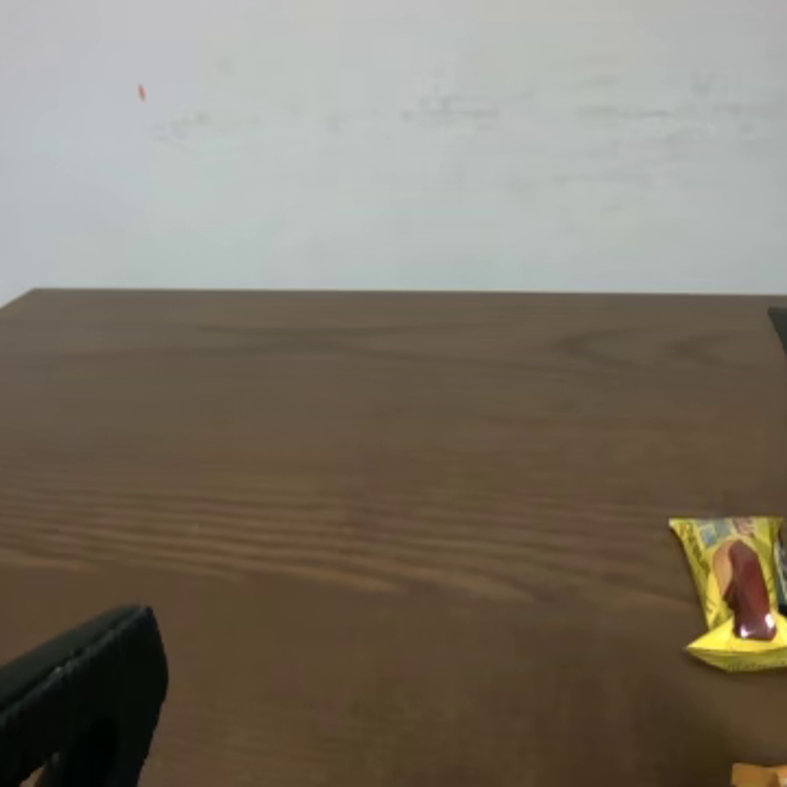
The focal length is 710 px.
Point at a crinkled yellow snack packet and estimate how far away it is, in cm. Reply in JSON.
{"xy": [757, 637], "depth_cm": 27.1}
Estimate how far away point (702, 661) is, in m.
0.288
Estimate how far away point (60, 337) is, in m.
0.590
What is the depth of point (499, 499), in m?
0.383
